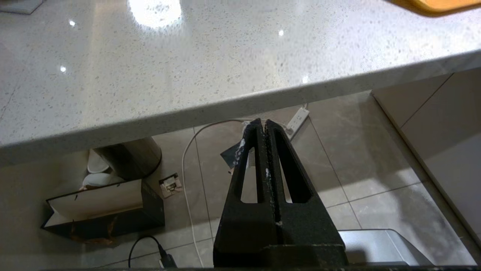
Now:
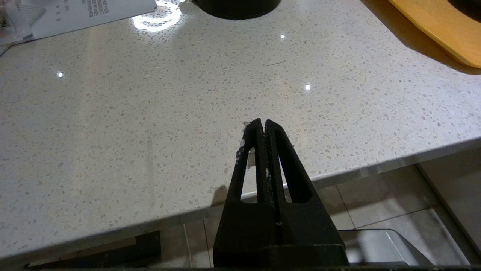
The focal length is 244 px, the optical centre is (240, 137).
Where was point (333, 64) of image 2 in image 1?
[316, 11]
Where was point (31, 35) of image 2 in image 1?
out of view
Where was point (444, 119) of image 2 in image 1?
[404, 47]
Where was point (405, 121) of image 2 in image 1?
[372, 49]
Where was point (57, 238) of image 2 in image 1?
[98, 123]
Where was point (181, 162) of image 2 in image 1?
[193, 75]
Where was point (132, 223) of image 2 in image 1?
[155, 114]
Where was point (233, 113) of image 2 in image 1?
[234, 43]
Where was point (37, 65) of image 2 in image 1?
[70, 12]
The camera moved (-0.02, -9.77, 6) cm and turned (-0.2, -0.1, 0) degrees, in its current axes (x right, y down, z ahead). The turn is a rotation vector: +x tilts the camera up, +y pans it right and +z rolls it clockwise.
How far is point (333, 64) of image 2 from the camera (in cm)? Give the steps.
In image 1: (316, 11)
Lens distortion: small
Corrected for the turn = (316, 11) rotated by (0.2, 0.1, 0) degrees = (317, 10)
Shift in y = 10 - 64 = -54 px
Pixels from centre = 10 - 137 = -127 px
Depth = (focal length * move down - pixels from centre * move ahead) / shift = (244 * (-9.77) - (-127) * 6) / (-54) = (-2383.88 - (-762)) / (-54) = -1621.88 / (-54) = 30.0 cm
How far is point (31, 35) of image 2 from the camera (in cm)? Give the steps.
In image 1: out of view, so can't triangulate
Depth: about 31.7 cm
